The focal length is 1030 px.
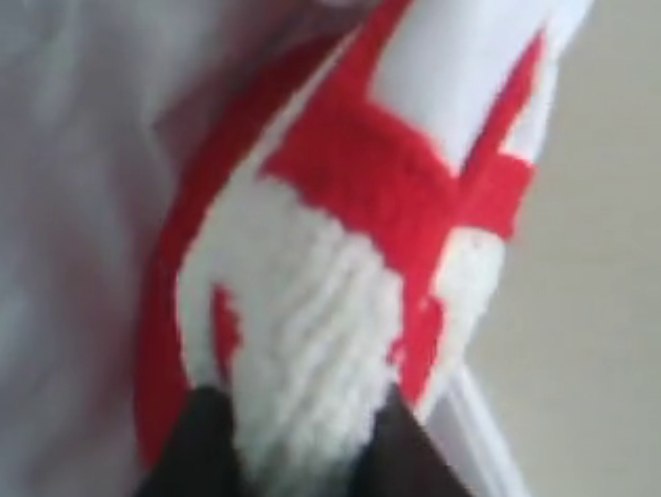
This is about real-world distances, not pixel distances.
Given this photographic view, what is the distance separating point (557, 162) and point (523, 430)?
0.167 ft

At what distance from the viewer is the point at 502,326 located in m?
0.19

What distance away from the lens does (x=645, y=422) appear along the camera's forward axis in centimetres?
19.4

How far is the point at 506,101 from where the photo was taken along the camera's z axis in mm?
128

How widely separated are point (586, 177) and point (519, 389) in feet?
0.14

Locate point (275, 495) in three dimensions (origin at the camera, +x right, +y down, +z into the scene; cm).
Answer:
(-0.5, 2.3, 10.0)

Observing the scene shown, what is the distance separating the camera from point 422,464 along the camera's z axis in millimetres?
98

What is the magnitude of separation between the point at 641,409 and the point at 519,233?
0.04 meters

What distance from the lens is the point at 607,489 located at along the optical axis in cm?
19.8

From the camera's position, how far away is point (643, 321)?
19.0 centimetres

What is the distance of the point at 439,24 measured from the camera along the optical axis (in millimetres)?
121

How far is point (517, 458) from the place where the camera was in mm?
198

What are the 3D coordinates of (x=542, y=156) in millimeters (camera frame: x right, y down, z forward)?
(37, -16, 184)

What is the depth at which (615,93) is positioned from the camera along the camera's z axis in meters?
0.18

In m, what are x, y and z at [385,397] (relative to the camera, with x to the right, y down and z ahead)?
(0.005, 0.015, 0.105)
